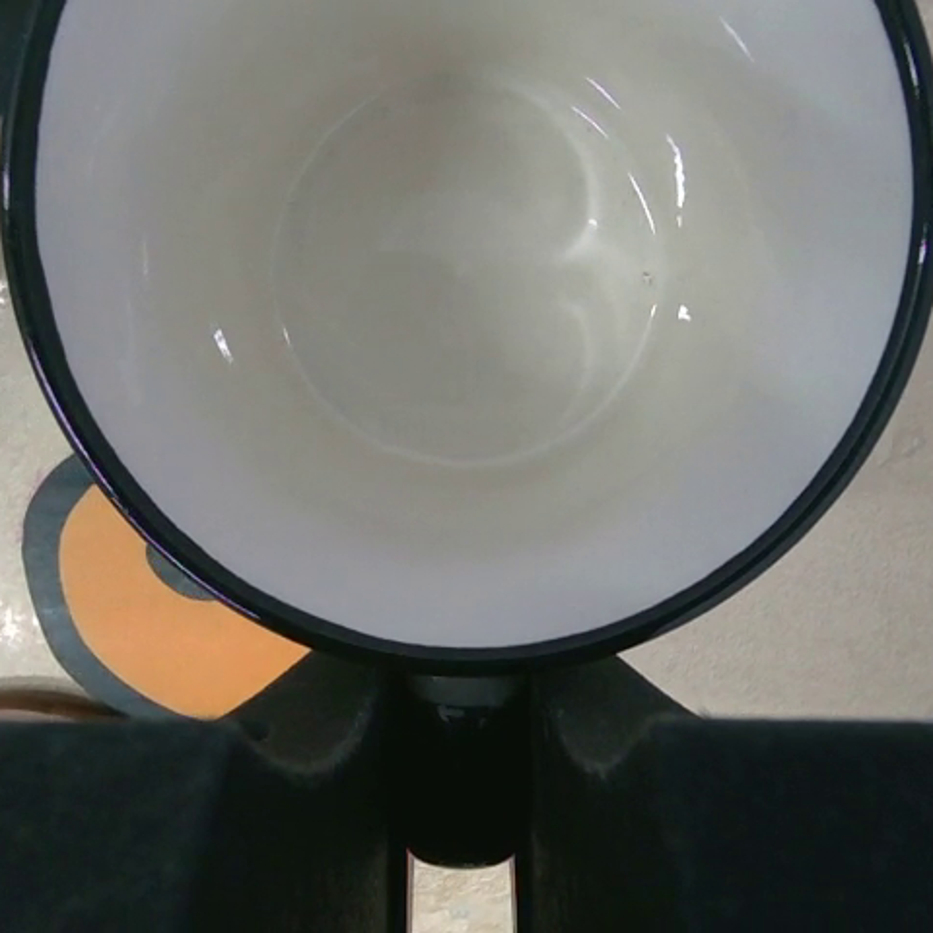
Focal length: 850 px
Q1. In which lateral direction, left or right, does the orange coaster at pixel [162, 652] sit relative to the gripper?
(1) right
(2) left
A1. (2) left

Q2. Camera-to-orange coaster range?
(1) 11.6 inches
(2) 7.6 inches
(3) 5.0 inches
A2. (2) 7.6 inches

